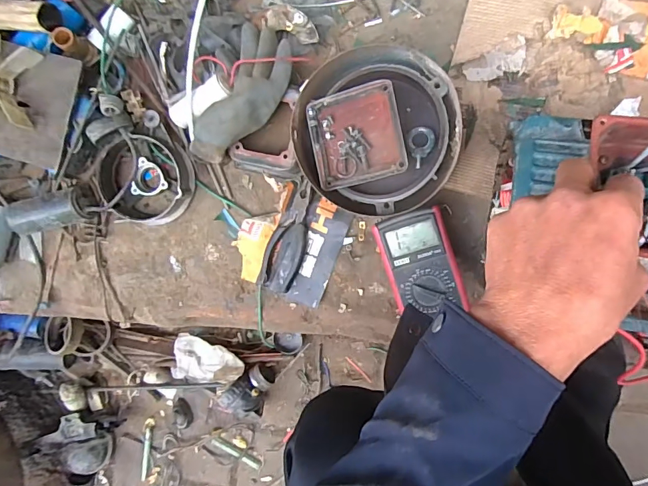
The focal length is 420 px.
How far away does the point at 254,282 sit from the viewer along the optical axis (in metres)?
0.634

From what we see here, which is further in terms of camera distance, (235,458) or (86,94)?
(235,458)

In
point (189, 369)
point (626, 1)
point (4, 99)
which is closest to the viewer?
point (626, 1)

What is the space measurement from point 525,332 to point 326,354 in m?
0.589

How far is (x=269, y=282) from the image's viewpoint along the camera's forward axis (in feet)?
2.039

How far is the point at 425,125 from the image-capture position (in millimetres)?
497

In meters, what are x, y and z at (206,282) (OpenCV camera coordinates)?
(-0.176, 0.060, 0.662)

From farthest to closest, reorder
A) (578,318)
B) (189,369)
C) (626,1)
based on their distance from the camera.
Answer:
(189,369) > (626,1) > (578,318)

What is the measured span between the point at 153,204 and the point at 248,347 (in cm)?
32.1

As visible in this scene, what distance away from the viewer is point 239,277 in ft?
2.119

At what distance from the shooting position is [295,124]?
0.510m

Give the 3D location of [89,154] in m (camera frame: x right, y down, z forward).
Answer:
(-0.338, -0.129, 0.643)

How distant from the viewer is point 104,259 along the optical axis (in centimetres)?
68.8

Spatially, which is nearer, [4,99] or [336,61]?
[336,61]

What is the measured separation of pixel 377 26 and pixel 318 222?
0.926ft

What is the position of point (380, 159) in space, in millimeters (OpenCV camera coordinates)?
(69, -100, 497)

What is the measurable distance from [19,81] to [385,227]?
531 mm

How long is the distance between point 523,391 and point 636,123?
22.7 cm

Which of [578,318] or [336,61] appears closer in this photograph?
[578,318]

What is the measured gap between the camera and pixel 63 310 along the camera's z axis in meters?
0.745

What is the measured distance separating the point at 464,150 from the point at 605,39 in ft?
0.706

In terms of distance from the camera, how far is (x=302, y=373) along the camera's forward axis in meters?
0.792

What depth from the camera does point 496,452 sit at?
216 mm
